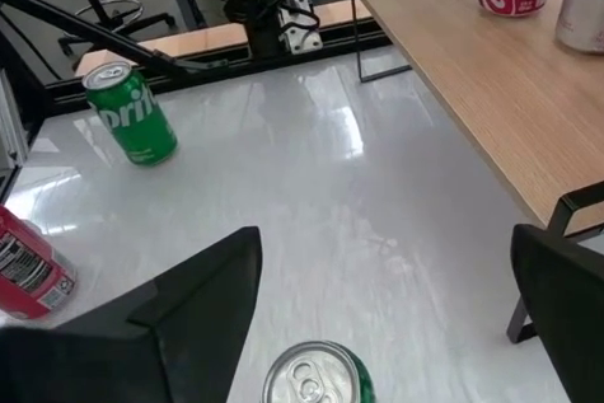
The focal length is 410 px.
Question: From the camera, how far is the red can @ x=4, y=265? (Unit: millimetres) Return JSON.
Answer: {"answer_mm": 350}

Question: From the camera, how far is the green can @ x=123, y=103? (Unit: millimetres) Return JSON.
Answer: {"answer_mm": 470}

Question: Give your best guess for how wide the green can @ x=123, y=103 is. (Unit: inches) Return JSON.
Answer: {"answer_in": 2.6}

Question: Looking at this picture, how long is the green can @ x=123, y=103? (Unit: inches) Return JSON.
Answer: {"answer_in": 5.2}

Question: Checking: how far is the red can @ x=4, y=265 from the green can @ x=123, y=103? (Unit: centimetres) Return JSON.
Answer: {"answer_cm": 20.5}

